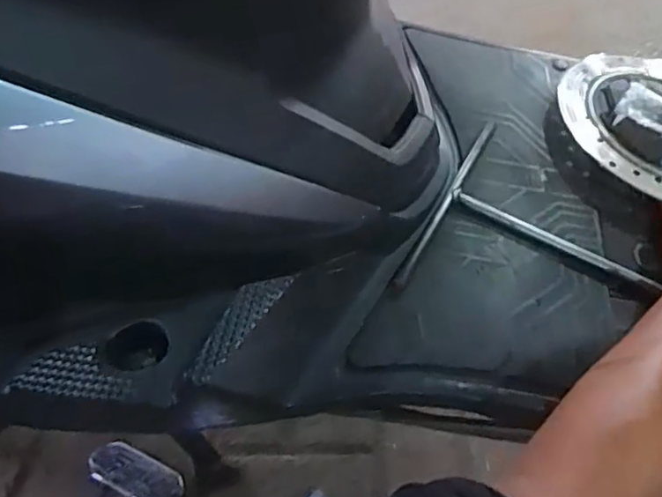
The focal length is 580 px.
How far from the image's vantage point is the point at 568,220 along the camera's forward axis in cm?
46.5

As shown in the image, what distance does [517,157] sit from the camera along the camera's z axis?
1.641 ft

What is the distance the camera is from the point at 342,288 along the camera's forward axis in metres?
0.410

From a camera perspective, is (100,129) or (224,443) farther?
(224,443)

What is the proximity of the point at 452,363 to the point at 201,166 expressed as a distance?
202 millimetres

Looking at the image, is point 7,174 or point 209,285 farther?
point 209,285

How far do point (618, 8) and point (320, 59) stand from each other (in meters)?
1.351

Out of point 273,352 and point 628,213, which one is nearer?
point 273,352

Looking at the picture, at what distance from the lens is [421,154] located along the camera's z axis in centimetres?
44.0

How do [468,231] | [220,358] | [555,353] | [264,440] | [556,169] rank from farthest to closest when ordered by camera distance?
1. [264,440]
2. [556,169]
3. [468,231]
4. [555,353]
5. [220,358]

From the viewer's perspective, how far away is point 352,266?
0.420 metres

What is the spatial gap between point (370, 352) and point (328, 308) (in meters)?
0.040

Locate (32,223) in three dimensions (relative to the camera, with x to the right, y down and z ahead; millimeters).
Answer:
(-147, -14, 320)

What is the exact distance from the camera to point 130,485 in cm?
78.6

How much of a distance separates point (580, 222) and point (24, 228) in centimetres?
38.7

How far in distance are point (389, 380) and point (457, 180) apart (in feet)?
0.575

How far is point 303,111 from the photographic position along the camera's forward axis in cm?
33.5

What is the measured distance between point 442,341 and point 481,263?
0.247ft

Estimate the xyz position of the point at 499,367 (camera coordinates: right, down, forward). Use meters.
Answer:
(0.112, 0.079, 0.382)

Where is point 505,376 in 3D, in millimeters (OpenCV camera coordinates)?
(115, 84, 378)

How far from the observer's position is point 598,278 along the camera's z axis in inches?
16.89

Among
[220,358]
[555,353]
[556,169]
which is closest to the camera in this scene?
[220,358]

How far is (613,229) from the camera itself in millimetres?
460
